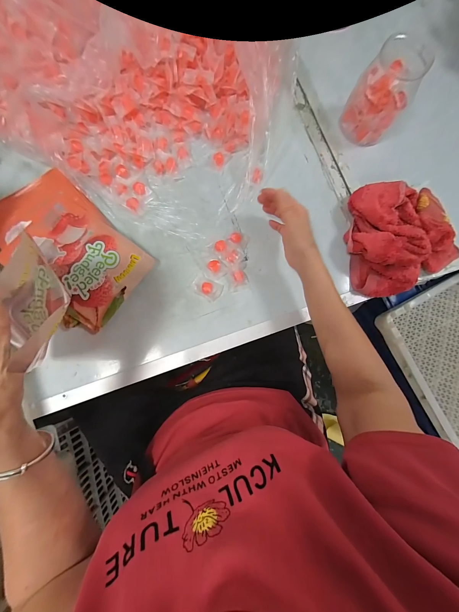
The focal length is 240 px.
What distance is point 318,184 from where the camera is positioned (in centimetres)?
48.9

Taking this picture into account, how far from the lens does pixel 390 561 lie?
14.7 centimetres

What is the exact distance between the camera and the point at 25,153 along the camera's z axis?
1.458 feet

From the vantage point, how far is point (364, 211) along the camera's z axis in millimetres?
429

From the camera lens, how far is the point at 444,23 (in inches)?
21.02

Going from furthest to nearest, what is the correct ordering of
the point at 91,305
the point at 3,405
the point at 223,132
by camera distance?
1. the point at 223,132
2. the point at 91,305
3. the point at 3,405

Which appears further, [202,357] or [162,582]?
[202,357]

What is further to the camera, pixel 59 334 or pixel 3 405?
pixel 59 334

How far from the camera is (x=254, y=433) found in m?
0.272

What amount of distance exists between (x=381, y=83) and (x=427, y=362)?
0.626 meters

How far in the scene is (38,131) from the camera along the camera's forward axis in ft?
1.395

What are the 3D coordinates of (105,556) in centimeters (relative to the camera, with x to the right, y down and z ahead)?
(-10.4, 21.1, 20.7)

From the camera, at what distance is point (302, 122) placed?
502 millimetres

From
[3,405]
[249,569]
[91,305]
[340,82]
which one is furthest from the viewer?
[340,82]

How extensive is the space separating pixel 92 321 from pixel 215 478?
0.311 metres

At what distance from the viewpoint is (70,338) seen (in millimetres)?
412

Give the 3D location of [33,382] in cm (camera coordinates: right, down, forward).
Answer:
(-31.9, 12.5, 39.8)

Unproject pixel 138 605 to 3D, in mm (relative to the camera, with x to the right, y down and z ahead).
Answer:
(-62, 203, 166)

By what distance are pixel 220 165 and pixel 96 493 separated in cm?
90.1

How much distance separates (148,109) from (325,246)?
423 millimetres

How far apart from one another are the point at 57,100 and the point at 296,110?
1.423 feet

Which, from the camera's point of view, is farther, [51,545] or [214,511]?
[51,545]

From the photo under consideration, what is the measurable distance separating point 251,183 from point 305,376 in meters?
0.393
